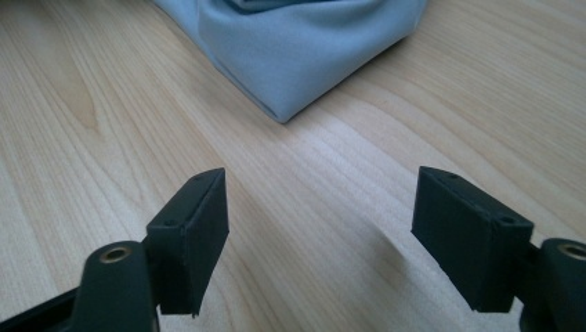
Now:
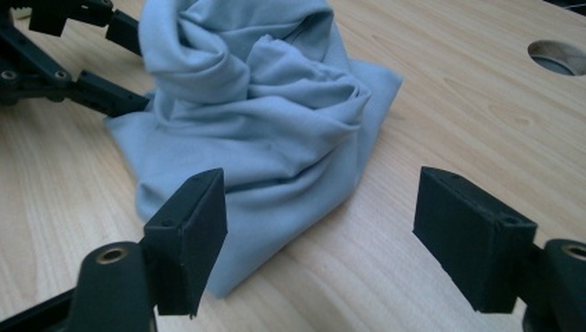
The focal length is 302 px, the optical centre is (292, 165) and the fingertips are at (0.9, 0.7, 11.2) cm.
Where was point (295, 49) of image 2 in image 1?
out of view
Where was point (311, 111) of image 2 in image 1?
out of view
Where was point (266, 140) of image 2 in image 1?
out of view
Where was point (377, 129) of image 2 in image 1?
out of view
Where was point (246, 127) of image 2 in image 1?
out of view
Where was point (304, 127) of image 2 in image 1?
out of view
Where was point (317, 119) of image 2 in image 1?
out of view
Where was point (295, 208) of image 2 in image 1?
[359, 30]
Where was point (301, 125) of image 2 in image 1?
out of view
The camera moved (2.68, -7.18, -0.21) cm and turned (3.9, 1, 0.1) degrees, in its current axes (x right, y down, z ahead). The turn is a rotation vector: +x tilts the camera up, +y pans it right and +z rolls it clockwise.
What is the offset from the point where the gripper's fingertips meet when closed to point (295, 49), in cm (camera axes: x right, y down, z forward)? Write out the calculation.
Same point in image 1: out of view, so can't triangulate
Estimated depth ≈ 14.1 cm
Right of the camera = (x − centre x) × depth / focal length = (295 − 292) × 14.1 / 302 = 0.1 cm
Down from the camera = (y − centre y) × depth / focal length = (49 − 165) × 14.1 / 302 = -5.4 cm
From the fingertips = (right, down, depth) − fingertips = (0.1, -5.4, 14.1) − (0.9, 0.7, 11.2) = (-0.8, -6.1, 2.9) cm
Between the fingers? no
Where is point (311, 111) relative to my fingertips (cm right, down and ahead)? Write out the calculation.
Same point in image 1: out of view, so can't triangulate
Estimated depth ≈ 13.3 cm
Right of the camera = (x − centre x) × depth / focal length = (311 − 292) × 13.3 / 302 = 0.8 cm
Down from the camera = (y − centre y) × depth / focal length = (111 − 165) × 13.3 / 302 = -2.4 cm
From the fingertips = (right, down, depth) − fingertips = (0.8, -2.4, 13.3) − (0.9, 0.7, 11.2) = (-0.1, -3.1, 2.1) cm
Between the fingers? no
